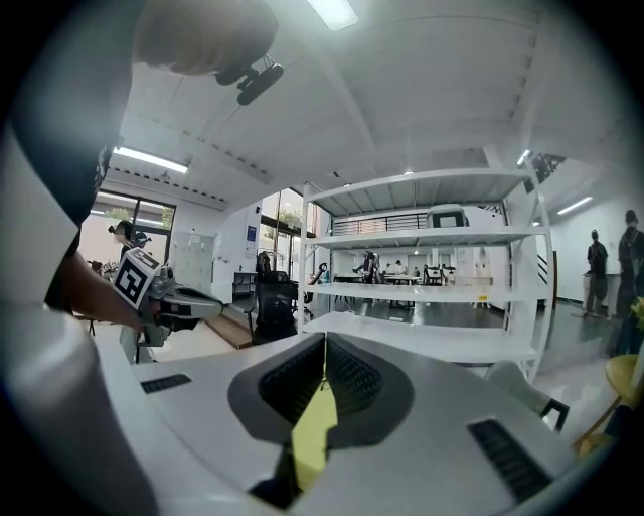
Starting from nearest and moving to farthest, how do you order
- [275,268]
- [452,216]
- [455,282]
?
[452,216] < [455,282] < [275,268]

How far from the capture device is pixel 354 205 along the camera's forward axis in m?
1.520

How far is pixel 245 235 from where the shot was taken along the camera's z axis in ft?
13.811

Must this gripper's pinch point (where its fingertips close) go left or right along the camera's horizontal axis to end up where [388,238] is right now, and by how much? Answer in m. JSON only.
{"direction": "right", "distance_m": 0.453}

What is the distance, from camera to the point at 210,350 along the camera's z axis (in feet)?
5.480

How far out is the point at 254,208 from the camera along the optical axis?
444.3 centimetres

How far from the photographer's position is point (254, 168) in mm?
2270

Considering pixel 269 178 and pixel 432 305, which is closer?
pixel 269 178

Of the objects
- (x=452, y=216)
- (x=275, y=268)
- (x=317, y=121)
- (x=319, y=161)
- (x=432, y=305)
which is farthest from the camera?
(x=275, y=268)

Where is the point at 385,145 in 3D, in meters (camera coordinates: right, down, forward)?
(0.736, -1.378, 1.535)

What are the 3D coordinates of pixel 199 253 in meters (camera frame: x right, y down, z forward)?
(-2.753, -0.112, 2.772)

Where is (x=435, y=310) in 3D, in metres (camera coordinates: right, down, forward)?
(2.454, 1.172, 2.878)

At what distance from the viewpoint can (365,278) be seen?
4024 mm

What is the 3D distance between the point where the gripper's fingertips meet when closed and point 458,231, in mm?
1086

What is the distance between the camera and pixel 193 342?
1.740 meters

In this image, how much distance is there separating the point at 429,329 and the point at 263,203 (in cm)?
544.5

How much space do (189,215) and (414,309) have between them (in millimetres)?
5703

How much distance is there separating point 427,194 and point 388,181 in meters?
0.439

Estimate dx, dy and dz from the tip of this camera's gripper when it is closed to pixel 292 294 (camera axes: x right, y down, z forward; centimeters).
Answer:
(-43.6, 43.0, 186.5)

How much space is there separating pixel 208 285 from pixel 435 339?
13.223 feet

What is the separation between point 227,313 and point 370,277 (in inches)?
138.52

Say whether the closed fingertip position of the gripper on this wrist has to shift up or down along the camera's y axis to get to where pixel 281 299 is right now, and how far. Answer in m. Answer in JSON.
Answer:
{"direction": "down", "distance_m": 0.486}

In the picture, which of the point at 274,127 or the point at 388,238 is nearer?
the point at 388,238

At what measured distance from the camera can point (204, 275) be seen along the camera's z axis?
2858 millimetres

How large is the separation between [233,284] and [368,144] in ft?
14.298

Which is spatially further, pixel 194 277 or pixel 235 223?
pixel 235 223

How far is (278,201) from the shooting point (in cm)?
549.0
